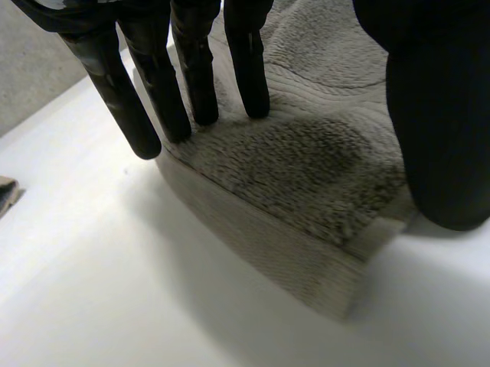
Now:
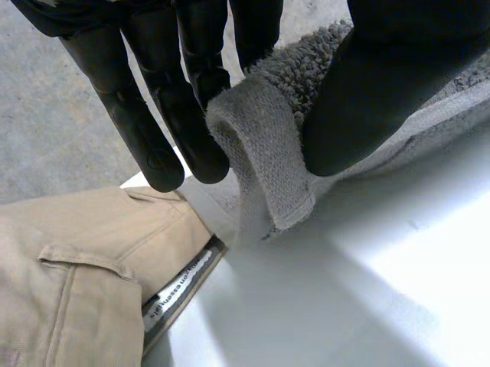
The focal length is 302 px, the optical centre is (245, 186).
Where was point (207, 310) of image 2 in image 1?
out of view
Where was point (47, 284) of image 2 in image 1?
out of view
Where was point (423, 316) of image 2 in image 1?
[98, 237]
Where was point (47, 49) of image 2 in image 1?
out of view
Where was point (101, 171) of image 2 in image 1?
out of view
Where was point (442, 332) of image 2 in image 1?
[102, 245]
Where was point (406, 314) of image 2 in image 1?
[89, 239]
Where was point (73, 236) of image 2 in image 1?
out of view
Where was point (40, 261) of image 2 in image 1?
out of view
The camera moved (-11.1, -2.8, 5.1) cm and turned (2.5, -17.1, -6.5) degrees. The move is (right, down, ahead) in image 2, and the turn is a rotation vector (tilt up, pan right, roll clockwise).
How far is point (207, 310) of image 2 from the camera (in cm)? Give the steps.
In image 1: out of view, so can't triangulate
Depth ≈ 19.6 cm
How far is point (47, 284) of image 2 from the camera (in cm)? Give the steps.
In image 1: out of view, so can't triangulate
Depth ≈ 14.4 cm
